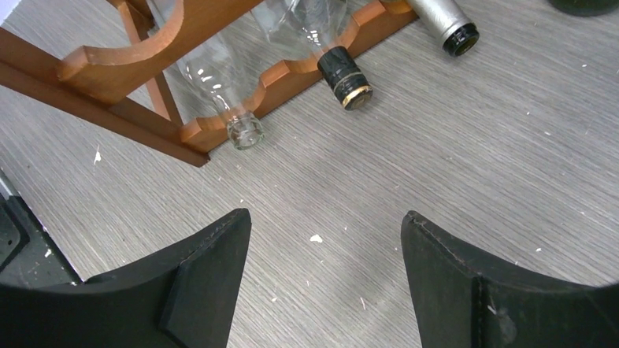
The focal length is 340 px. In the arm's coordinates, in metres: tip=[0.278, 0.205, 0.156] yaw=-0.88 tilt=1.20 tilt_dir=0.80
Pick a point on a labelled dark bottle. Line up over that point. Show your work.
Labelled dark bottle: at (585, 0)
Going straight down, the gripper lands at: (369, 248)
Gap right in the picture ≈ 0.183 m
Gap up in the picture ≈ 0.186 m
Picture right, in the arm's axes = (cos(yaw), sin(yaw)) = (cos(-0.88), sin(-0.88)) = (0.637, -0.771)
Picture up, in the arm's axes = (-sin(yaw), cos(yaw)) = (0.771, 0.637)
Move = gap right × picture right + gap up × picture up = 0.183 × (0.637, -0.771) + 0.186 × (0.771, 0.637) = (0.260, -0.023) m
New position = tip + move = (0.278, 0.205) + (0.260, -0.023) = (0.538, 0.182) m
Distance to move = √(0.260² + (-0.023)²) = 0.261 m
Lined up to begin with (within 0.02 m)? 0.261 ≥ 0.02, so no
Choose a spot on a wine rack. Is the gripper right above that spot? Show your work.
Wine rack: at (84, 84)
Going straight down, the gripper lands at: (369, 248)
Gap right in the picture ≈ -0.156 m
Gap up in the picture ≈ 0.090 m
Picture right, in the arm's axes = (cos(yaw), sin(yaw)) = (cos(-0.88), sin(-0.88)) = (0.637, -0.771)
Picture up, in the arm's axes = (-sin(yaw), cos(yaw)) = (0.771, 0.637)
Move = gap right × picture right + gap up × picture up = -0.156 × (0.637, -0.771) + 0.090 × (0.771, 0.637) = (-0.030, 0.178) m
New position = tip + move = (0.278, 0.205) + (-0.030, 0.178) = (0.248, 0.383) m
Distance to move = √((-0.030)² + 0.178²) = 0.181 m
Lined up (within 0.02 m)? 0.181 ≥ 0.02, so no
